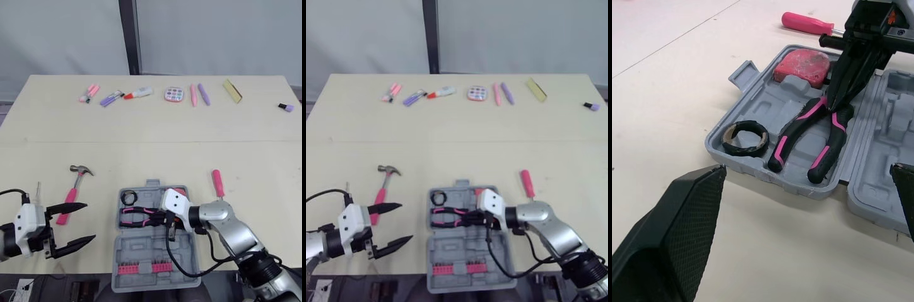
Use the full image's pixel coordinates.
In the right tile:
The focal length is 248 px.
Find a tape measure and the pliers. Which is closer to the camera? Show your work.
Tape measure: pixel (802, 66), depth ≈ 29.1 cm
Pliers: pixel (829, 140), depth ≈ 21.5 cm
Compare the depths: 21.5 < 29.1
Answer: pliers
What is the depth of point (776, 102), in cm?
26.7
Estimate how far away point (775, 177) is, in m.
0.190
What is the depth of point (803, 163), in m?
0.218
